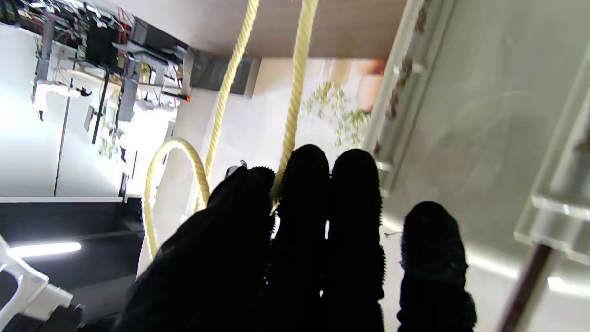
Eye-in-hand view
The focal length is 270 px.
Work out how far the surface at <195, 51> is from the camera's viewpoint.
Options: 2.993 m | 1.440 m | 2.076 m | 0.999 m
0.999 m
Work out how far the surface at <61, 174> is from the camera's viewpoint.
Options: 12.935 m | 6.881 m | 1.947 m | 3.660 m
3.660 m
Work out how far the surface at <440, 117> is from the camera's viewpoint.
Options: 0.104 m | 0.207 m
0.207 m
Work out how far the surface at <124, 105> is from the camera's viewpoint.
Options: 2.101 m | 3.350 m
2.101 m
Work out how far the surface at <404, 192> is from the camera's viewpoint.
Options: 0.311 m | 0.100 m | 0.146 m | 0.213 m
0.213 m
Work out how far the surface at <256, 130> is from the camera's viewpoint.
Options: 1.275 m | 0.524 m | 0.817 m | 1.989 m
0.817 m
